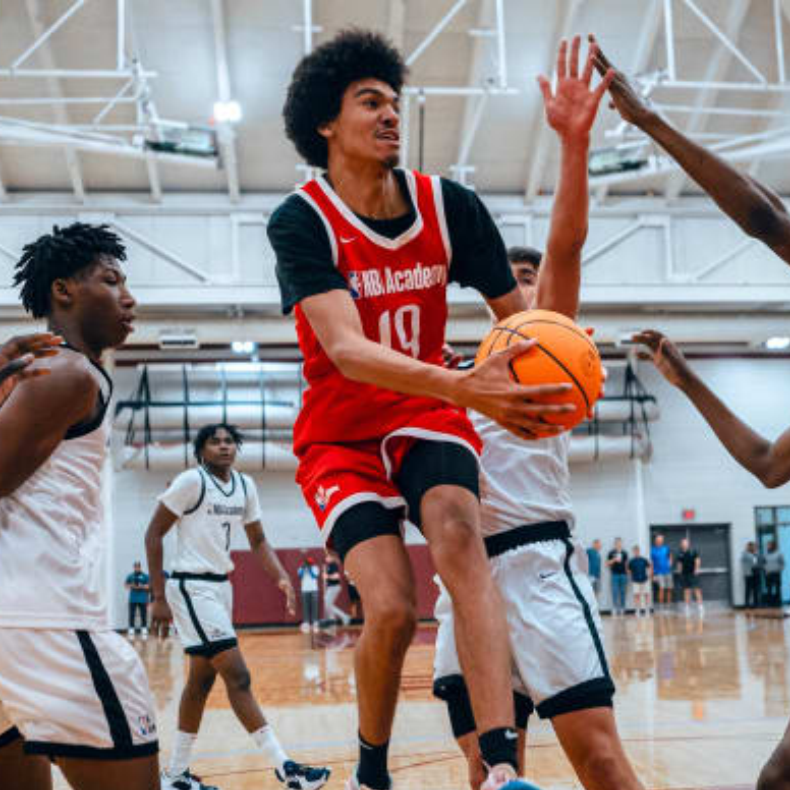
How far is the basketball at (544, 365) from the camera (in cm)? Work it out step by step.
Opposite edges: (494, 324), (591, 417)
Real span ≈ 32.5 cm
Span in pixels = √((591 − 494)² + (417 − 324)²) = 134 px
Focal length ≈ 1130 px
Depth = focal length × real span ÷ span in pixels = 1130 × 32.5 ÷ 134 = 274.1 cm
